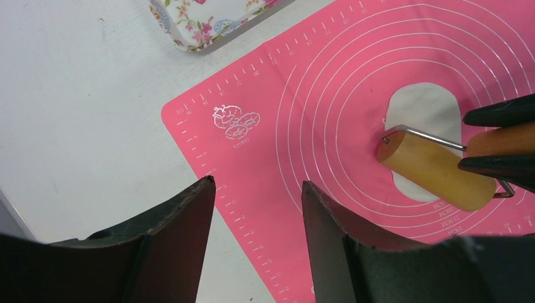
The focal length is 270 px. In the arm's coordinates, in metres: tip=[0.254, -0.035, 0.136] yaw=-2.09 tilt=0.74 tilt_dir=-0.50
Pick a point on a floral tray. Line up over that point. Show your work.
Floral tray: at (195, 21)
Where the gripper would land: (264, 152)
Offset right in the picture ≈ -0.065 m
Offset up in the picture ≈ 0.124 m
Picture right, in the arm's axes = (cos(yaw), sin(yaw)) = (cos(-2.09), sin(-2.09)) = (-0.496, -0.868)
Picture up, in the arm's axes = (-sin(yaw), cos(yaw)) = (0.868, -0.496)
Move = offset right × picture right + offset up × picture up = -0.065 × (-0.496, -0.868) + 0.124 × (0.868, -0.496) = (0.140, -0.005) m
Goal = tip + move = (0.254, -0.035) + (0.140, -0.005) = (0.394, -0.040) m
Length of the move = √(0.140² + (-0.005)²) = 0.140 m
Already lined up (within 0.02 m)? 0.140 ≥ 0.02, so no
